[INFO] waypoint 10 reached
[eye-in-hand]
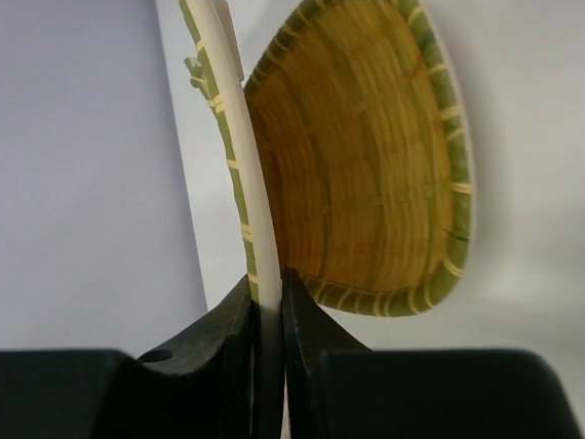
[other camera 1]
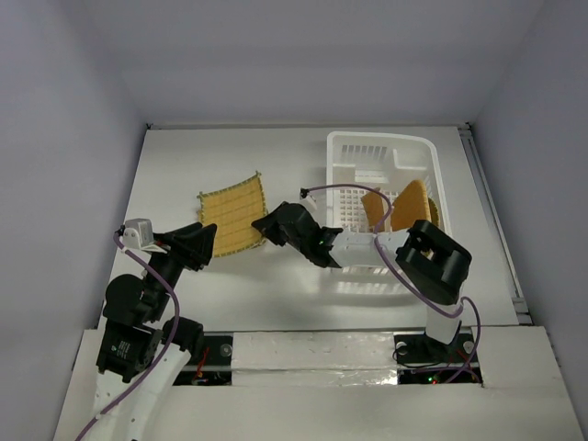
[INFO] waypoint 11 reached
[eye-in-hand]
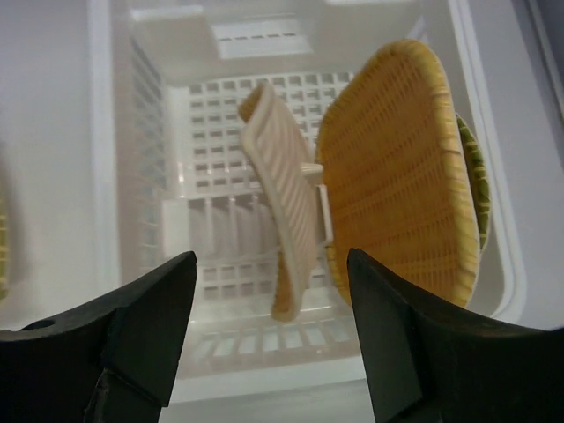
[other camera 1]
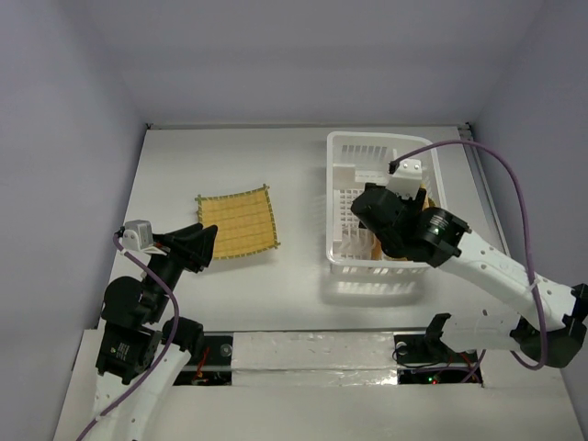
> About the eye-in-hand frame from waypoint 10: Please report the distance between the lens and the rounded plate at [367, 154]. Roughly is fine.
228 mm.
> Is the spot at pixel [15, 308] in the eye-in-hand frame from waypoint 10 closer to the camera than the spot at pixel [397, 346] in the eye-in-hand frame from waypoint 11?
No.
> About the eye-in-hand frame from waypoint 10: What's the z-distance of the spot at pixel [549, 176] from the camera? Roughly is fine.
153 mm.
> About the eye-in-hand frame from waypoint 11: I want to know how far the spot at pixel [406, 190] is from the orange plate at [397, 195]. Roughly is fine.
14 mm.
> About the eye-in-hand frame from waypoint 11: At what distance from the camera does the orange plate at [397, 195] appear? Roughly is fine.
266 mm.
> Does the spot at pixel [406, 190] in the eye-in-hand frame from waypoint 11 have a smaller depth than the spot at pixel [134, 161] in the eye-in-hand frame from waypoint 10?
Yes.
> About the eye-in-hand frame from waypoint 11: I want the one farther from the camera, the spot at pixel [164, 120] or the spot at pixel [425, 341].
The spot at pixel [164, 120].
